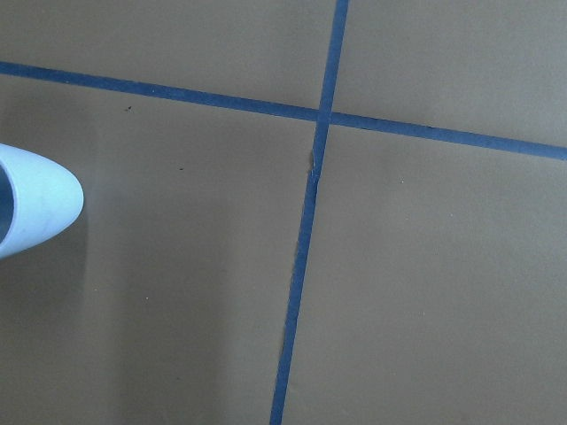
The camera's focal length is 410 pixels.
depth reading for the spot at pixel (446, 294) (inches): 13.6
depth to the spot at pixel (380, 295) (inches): 13.6
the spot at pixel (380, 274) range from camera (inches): 13.5
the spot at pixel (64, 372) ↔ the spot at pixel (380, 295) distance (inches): 10.8
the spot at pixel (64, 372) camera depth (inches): 13.6
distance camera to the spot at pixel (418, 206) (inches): 13.4
